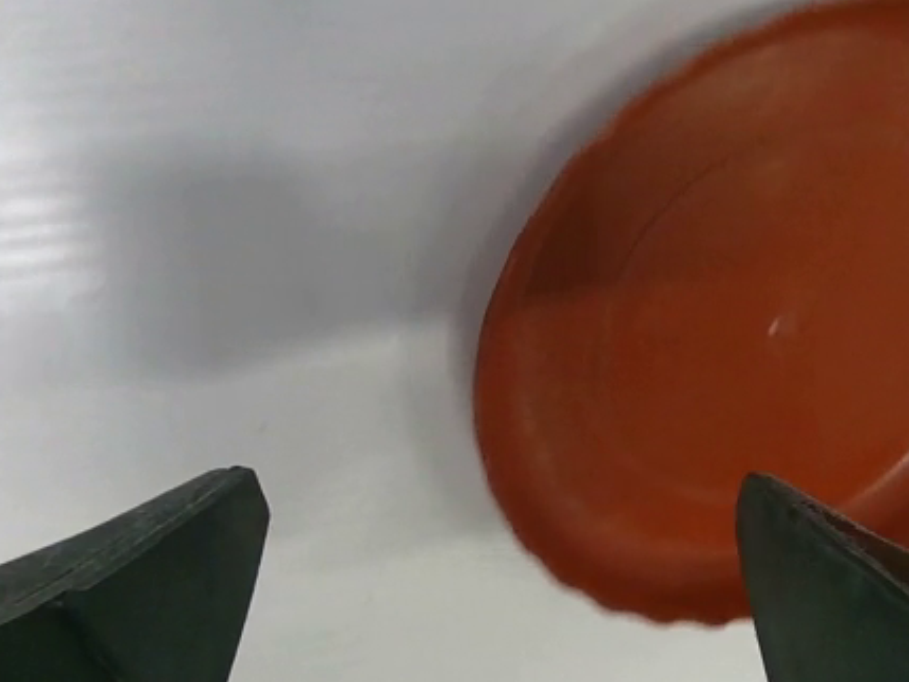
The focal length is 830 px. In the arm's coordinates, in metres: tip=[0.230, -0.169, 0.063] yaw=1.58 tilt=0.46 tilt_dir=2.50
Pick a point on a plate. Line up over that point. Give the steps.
Plate: pixel (812, 270)
Going straight down, the gripper lands at: (439, 352)
Offset right in the image ≈ 0.098 m
Offset up in the image ≈ 0.009 m
Image right, in the arm's axes = (cos(yaw), sin(yaw)) = (cos(1.58), sin(1.58)) = (-0.009, 1.000)
Image up, in the arm's axes = (-sin(yaw), cos(yaw)) = (-1.000, -0.009)
Move = offset right · image right + offset up · image up = 0.098 · (-0.009, 1.000) + 0.009 · (-1.000, -0.009) = (-0.010, 0.098) m
Goal = tip + move = (0.230, -0.169) + (-0.010, 0.098) = (0.220, -0.071) m
Length of the move = √((-0.010)² + 0.098²) = 0.099 m
Already lined up (within 0.02 m)? 0.099 ≥ 0.02, so no
